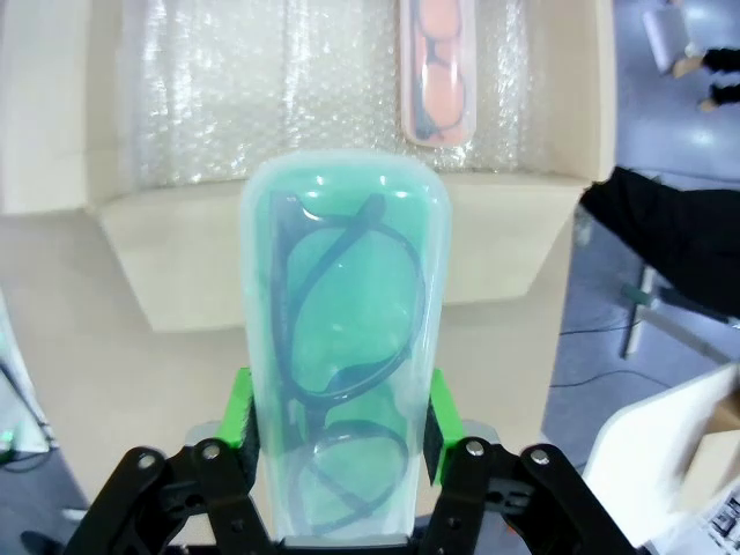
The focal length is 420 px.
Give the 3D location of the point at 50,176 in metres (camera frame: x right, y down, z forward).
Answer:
(-0.214, -0.074, 0.215)

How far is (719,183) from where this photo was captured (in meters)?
1.633

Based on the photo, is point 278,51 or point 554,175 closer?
point 278,51

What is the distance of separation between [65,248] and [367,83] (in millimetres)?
305

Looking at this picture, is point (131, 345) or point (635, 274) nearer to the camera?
point (131, 345)

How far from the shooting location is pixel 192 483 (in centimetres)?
9.0

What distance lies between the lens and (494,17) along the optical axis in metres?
0.311

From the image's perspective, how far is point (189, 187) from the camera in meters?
0.301

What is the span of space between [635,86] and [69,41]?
73.38 inches

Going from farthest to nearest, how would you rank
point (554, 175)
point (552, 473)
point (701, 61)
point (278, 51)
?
point (701, 61) > point (554, 175) > point (278, 51) > point (552, 473)

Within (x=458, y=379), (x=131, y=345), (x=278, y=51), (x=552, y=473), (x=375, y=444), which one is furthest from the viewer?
(x=458, y=379)

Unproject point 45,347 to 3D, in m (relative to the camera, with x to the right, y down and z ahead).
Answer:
(-0.329, 0.062, 0.331)

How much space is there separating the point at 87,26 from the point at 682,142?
7.093 feet

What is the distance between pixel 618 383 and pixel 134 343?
6.907ft

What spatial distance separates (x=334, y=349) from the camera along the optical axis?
0.114 metres

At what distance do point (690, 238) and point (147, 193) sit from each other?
0.962m

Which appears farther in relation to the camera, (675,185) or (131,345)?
(675,185)

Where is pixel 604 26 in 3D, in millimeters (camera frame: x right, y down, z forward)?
(187, -209, 252)

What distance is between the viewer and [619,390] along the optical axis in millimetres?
1828

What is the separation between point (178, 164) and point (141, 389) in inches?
8.79

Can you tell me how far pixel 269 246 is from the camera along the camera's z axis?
4.20 inches

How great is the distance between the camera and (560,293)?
1.440 ft

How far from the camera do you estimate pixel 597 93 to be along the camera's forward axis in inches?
10.51
